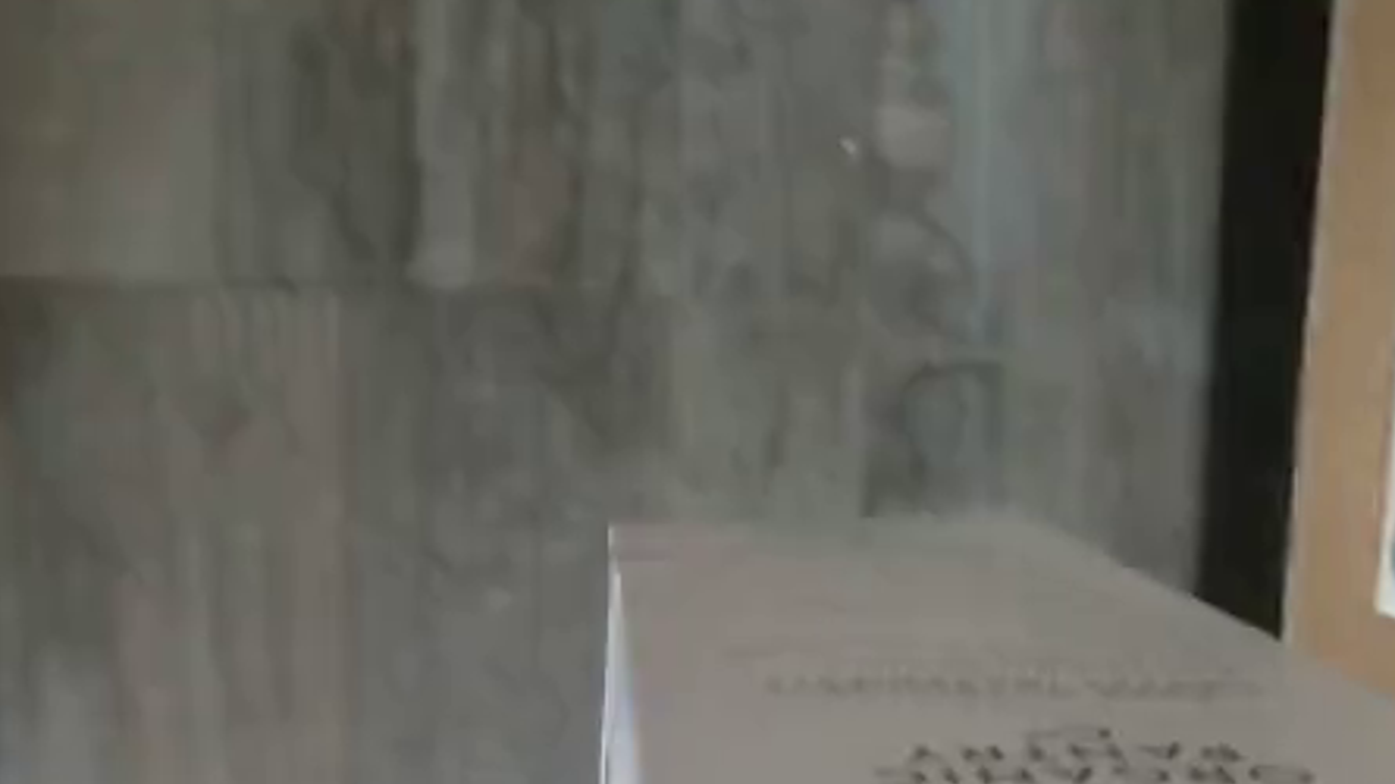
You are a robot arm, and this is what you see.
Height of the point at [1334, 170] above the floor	3 inches
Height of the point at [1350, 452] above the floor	3 inches
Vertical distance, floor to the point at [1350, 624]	3 inches
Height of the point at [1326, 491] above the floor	3 inches
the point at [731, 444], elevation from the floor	0 inches
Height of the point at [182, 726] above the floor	0 inches
